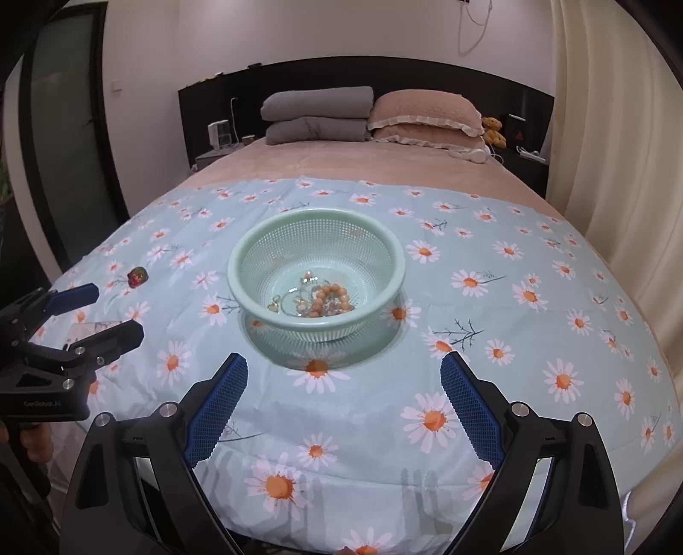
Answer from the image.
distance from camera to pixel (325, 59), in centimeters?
130.6 cm, roughly.
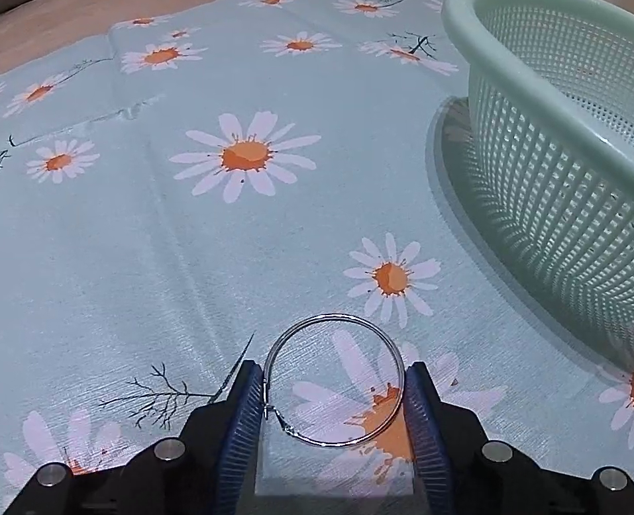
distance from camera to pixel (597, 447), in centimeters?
10.0 cm, roughly.
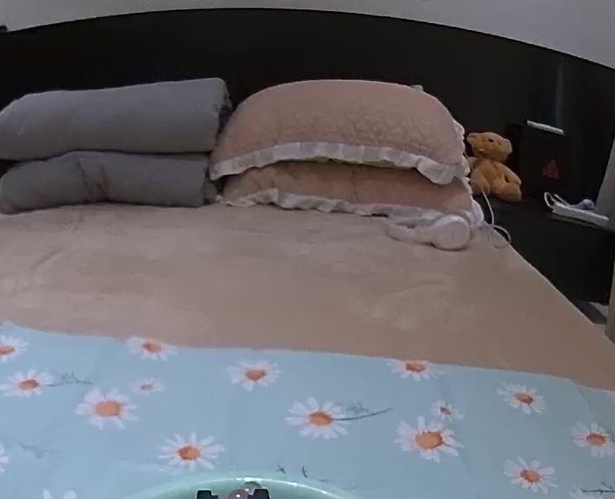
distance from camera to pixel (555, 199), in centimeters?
158.3 cm, roughly.
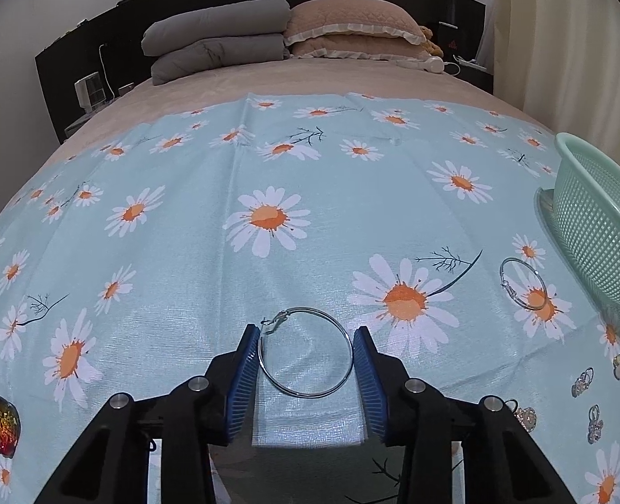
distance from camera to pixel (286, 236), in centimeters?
16.4 cm, roughly.
